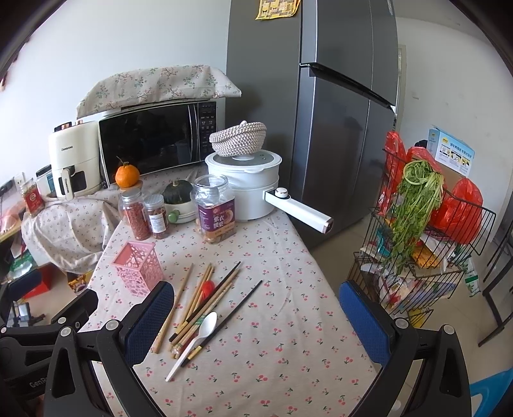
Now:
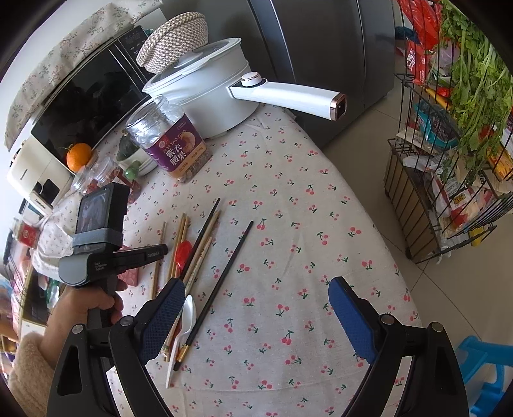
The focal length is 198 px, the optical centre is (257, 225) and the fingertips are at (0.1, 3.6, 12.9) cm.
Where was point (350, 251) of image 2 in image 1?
[320, 305]
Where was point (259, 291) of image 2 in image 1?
[262, 319]
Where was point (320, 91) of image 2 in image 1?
[320, 214]
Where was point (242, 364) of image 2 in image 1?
[244, 363]
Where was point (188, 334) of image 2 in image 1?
[204, 338]
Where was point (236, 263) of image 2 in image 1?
[248, 301]
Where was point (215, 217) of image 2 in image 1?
[235, 272]
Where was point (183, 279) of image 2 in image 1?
[205, 304]
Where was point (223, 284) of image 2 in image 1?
[237, 312]
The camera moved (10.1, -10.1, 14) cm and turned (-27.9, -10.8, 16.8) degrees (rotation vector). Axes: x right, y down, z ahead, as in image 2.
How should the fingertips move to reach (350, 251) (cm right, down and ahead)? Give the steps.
Same point in image 1: (320, 305)
Lens distortion: too large to triangulate
Estimated depth ~ 21.8 cm
Right of the camera ~ 11.2 cm
Down from the camera ~ 3.2 cm
Offset = (right, down, depth) - fingertips = (11.2, 3.2, 21.8) - (0.1, 3.6, 12.9) = (11.1, -0.4, 8.9) cm
Between the fingers? no
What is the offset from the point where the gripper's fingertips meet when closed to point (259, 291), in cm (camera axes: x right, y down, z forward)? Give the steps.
Same point in image 1: (262, 319)
Lens distortion: too large to triangulate
Estimated depth ~ 23.5 cm
Right of the camera ~ 0.2 cm
Down from the camera ~ 8.1 cm
Offset = (right, down, depth) - fingertips = (0.2, 8.1, 23.5) - (0.1, 3.6, 12.9) = (0.1, 4.5, 10.6) cm
Between the fingers? no
